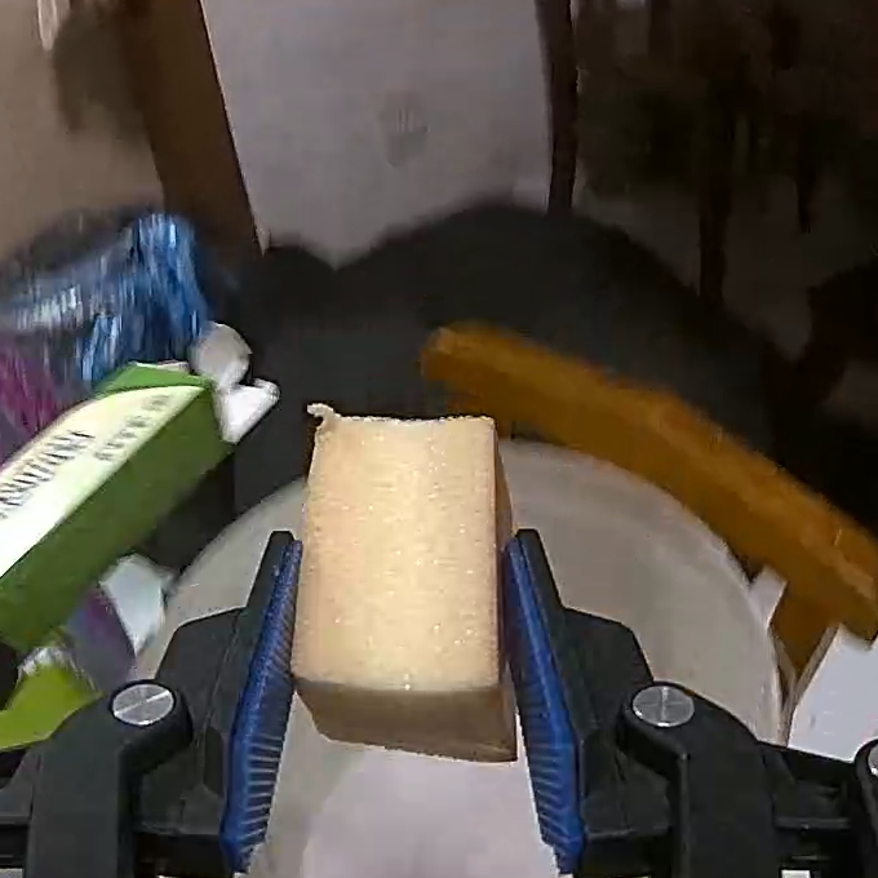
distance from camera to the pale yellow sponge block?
109 mm
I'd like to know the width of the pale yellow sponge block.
31 mm
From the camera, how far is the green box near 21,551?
151 mm
